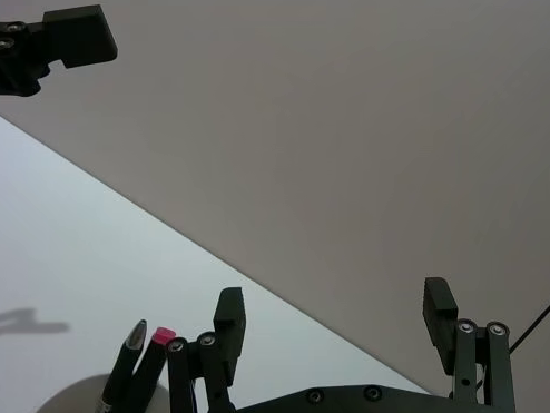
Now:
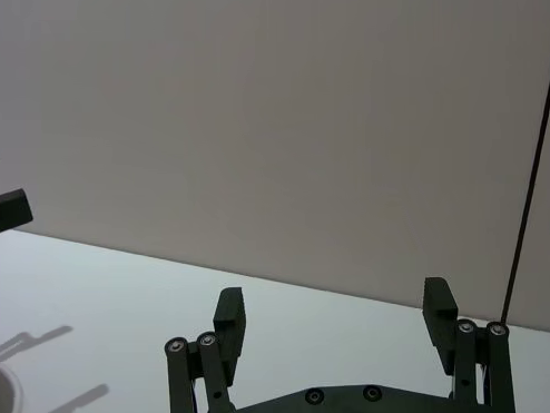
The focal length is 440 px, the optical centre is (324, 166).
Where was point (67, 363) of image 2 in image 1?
[124, 326]
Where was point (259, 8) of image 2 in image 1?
[394, 108]
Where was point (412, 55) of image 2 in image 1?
[496, 203]
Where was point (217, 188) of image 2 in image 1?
[282, 216]
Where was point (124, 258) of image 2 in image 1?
[173, 233]
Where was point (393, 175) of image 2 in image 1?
[433, 275]
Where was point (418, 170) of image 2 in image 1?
[454, 281]
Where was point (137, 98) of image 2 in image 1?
[248, 117]
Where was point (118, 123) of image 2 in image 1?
[220, 126]
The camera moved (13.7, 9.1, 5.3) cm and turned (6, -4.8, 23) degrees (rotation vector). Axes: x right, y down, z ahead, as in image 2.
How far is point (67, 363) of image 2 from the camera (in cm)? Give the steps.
In image 1: (124, 326)
Lens distortion: small
With the camera's turn undone = (124, 326) rotated by (-6, 4.8, -23) degrees = (245, 435)
Parallax in x = 245 - 67 = 178 px
Pixels from centre = 245 - 324 = -79 px
Depth = (focal length * move right - pixels from centre * move ahead) / parallax = (440 * 13.7 - (-79) * 5.3) / 178 = (6028 - (-418.7)) / 178 = 6446.7 / 178 = 36.2 cm
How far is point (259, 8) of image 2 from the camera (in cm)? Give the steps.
In image 1: (394, 108)
Lens distortion: small
With the camera's turn undone = (394, 108) rotated by (-6, 4.8, -23) degrees = (411, 123)
Parallax in x = 411 - 259 = 152 px
Pixels from centre = 411 - 324 = 87 px
Depth = (focal length * move right - pixels from centre * move ahead) / parallax = (440 * 13.7 - 87 * 5.3) / 152 = (6028 - 461.1) / 152 = 5566.9 / 152 = 36.6 cm
